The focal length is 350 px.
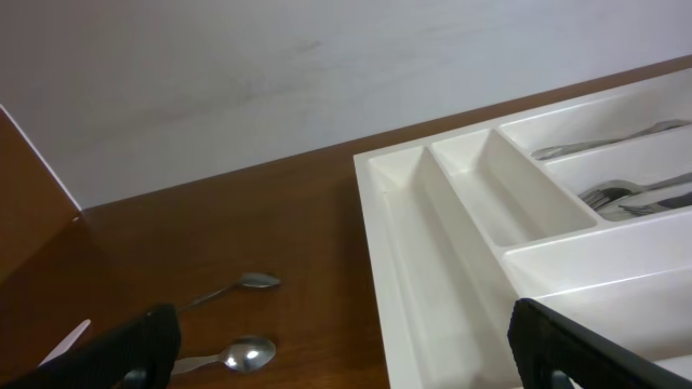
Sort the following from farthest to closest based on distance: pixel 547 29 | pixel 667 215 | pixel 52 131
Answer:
pixel 52 131 > pixel 547 29 > pixel 667 215

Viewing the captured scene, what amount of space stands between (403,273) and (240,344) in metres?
0.154

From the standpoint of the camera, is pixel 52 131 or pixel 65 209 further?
pixel 65 209

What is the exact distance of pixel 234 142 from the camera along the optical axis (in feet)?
1.988

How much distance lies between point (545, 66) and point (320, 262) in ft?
1.593

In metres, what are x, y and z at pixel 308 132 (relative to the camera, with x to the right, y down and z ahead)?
(-0.066, -0.108, 0.602)

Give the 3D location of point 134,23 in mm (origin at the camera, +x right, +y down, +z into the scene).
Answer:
(-313, -254, 512)

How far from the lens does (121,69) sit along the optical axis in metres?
0.543

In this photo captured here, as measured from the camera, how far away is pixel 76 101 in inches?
22.26

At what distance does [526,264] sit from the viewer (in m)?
0.257

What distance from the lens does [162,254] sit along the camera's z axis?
45.9cm

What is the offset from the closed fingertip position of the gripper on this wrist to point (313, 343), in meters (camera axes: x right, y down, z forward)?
(-0.027, 0.088, 0.193)

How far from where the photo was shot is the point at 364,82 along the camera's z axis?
564mm

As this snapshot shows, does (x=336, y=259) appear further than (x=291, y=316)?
Yes

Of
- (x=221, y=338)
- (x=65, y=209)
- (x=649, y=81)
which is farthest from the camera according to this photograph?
(x=65, y=209)

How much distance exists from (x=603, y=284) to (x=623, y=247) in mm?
32

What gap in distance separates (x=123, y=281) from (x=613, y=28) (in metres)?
0.786

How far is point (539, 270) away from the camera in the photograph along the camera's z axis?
0.260 m

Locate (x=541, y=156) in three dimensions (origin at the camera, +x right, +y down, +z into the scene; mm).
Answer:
(234, -47, 421)

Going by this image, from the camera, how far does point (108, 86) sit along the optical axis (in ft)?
1.821

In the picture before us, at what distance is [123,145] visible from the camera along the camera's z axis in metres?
0.603

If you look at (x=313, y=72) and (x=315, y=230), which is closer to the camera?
(x=315, y=230)

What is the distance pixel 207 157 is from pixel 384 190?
351 millimetres

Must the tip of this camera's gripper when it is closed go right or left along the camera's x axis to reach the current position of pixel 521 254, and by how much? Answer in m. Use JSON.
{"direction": "right", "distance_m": 0.128}

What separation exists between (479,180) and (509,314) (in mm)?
207

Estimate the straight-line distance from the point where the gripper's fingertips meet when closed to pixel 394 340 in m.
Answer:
0.136

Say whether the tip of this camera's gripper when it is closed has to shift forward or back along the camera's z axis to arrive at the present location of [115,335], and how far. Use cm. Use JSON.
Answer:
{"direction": "back", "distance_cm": 2.3}
